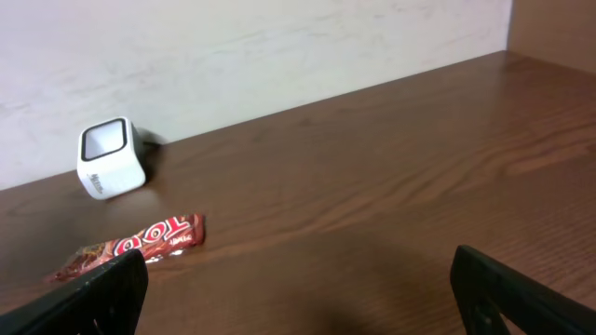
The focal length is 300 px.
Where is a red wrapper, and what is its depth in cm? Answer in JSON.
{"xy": [174, 234], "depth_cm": 33.9}
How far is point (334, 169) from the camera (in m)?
0.403
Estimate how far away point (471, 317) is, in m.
0.086
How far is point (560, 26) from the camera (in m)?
0.498
